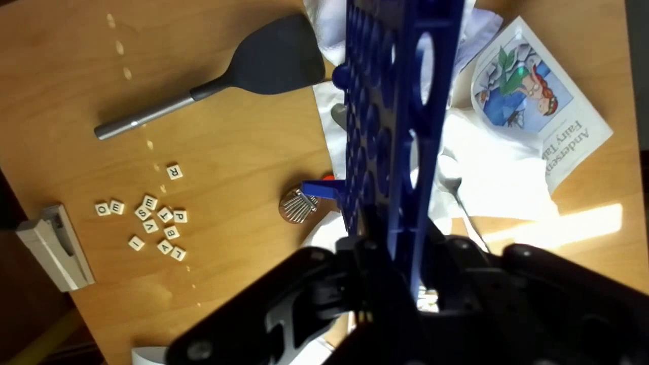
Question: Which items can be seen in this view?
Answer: Spatula, letter tiles, blue perforated frame, spoon, white cloth, fairy tale book, grey object

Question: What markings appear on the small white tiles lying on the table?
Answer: Black letters

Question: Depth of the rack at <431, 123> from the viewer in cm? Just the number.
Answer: 11.1

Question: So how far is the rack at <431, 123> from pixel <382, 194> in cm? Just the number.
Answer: 3.9

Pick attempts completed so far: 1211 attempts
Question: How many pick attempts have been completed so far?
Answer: A total of 1211 pick attempts have been completed so far.

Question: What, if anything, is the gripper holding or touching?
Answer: A blue frame with round holes

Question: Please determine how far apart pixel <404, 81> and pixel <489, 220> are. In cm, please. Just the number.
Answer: 49.9

